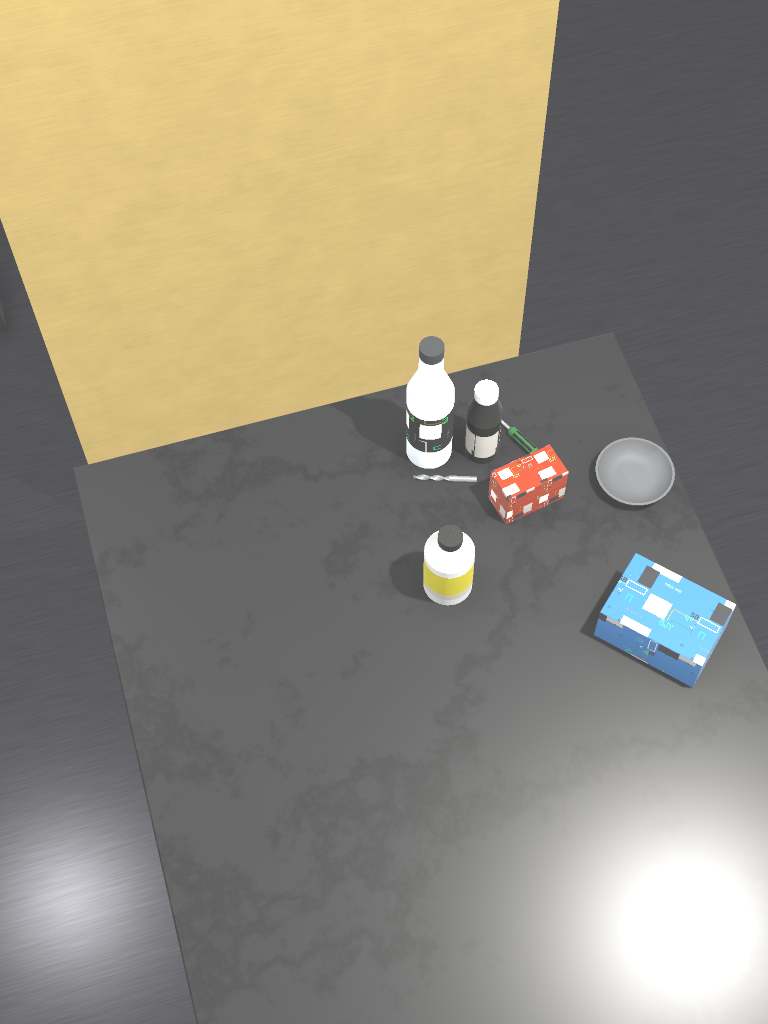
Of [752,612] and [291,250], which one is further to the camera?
[752,612]

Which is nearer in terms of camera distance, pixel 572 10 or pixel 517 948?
pixel 517 948

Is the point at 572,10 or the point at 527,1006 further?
the point at 572,10

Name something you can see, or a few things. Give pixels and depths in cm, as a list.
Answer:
- screwdriver (520,439): 194.5 cm
- bowl (635,471): 193.0 cm

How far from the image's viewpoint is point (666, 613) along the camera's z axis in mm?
1761

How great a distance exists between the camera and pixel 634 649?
1.79 m

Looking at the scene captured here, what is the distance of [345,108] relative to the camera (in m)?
2.00

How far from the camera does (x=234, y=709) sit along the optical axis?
5.833 ft

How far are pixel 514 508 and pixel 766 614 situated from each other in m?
0.95

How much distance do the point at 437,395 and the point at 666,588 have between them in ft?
1.19

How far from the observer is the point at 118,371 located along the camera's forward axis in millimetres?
2342

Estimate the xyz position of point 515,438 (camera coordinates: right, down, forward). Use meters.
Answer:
(0.173, -0.097, 1.950)

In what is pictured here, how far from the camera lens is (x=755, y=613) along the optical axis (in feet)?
8.69

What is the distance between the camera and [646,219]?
309.8 cm

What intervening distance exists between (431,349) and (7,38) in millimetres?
617

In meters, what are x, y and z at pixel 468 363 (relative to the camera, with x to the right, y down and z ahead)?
(0.149, -0.262, 2.612)

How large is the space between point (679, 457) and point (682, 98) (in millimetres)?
932

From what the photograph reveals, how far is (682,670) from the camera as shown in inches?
69.43
